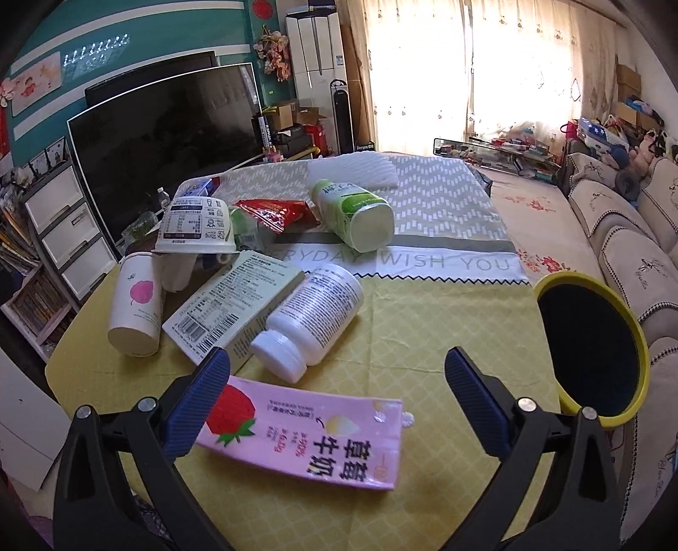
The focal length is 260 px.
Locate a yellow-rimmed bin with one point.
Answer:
[593,348]

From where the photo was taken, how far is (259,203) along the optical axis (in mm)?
273

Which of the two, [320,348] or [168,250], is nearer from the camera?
[320,348]

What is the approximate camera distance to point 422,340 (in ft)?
0.625

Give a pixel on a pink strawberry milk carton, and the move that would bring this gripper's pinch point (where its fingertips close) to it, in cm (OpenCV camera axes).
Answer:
[305, 437], offset (-1.7, 4.4, -1.7)

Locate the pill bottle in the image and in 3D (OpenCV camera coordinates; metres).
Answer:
(314, 318), at (-0.015, 0.026, 0.167)

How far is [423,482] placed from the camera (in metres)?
0.113

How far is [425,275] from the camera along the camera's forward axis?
24.3cm

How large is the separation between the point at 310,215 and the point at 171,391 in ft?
0.903

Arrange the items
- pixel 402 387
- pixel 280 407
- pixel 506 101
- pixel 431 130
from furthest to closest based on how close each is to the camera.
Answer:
pixel 431 130 > pixel 506 101 > pixel 402 387 > pixel 280 407

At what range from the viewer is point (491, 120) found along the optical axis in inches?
75.68

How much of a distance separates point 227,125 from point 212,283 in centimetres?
194.0

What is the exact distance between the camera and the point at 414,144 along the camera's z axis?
2508 mm

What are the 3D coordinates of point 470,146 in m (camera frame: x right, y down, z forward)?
(1.290, -1.268, 2.044)

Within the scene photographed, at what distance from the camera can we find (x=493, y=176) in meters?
1.753

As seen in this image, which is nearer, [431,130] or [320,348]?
[320,348]

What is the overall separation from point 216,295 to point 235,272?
0.030 meters

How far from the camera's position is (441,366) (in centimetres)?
17.1

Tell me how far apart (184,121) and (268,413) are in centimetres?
189.0

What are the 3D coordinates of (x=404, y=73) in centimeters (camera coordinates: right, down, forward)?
(70.2, -211.9, 202.2)
